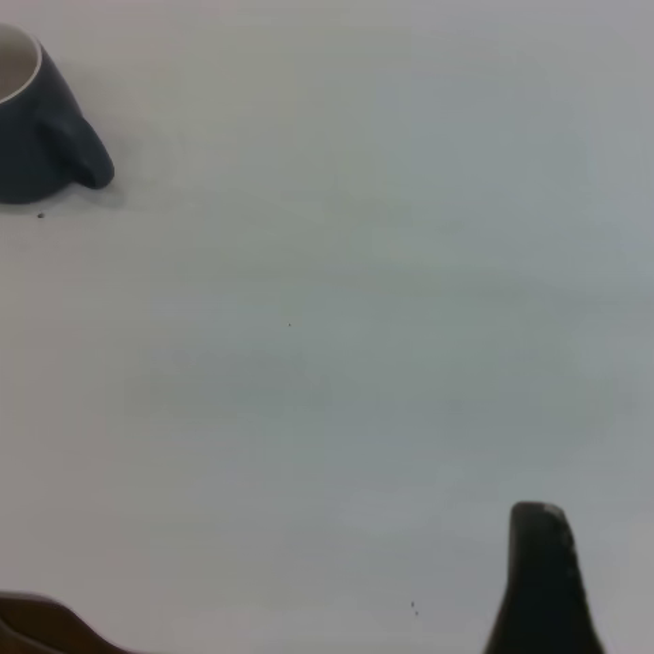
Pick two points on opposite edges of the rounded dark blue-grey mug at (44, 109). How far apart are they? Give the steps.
Real size ≈ 9.4 cm
Edge pixels: (44, 49), (44, 196)
Apparent size = 196 - 49 = 147 px
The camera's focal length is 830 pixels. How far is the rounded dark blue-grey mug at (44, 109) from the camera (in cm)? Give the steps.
Depth = focal length × real size / apparent size = 830 × 9.4 / 147 = 53.1 cm
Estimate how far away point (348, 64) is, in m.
0.62
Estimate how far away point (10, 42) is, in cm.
52.6
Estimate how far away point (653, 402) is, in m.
0.50
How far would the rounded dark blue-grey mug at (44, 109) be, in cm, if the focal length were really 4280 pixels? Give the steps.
Depth = focal length × real size / apparent size = 4280 × 9.4 / 147 = 273.7 cm
